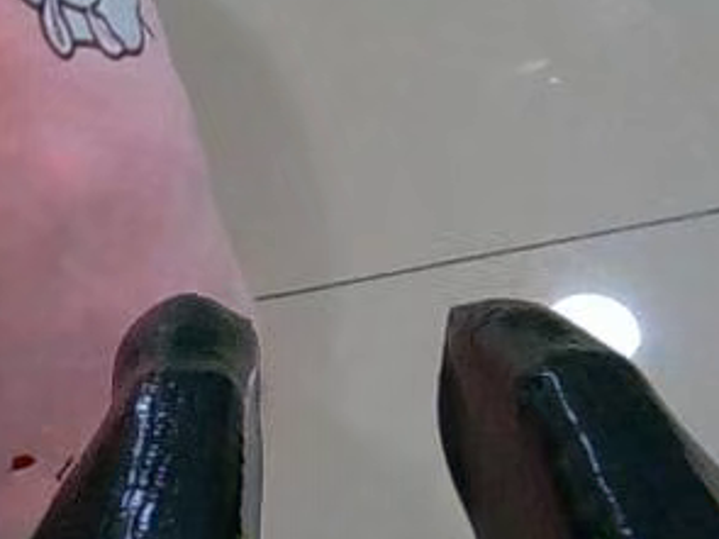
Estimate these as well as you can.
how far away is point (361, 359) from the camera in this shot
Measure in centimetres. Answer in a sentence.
It's about 62.4 cm away.

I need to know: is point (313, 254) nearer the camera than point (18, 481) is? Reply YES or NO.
NO

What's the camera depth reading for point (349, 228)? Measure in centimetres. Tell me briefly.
Approximately 69.4 cm.

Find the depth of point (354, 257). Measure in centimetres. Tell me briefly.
About 67.8 cm from the camera.

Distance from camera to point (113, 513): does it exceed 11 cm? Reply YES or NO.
NO

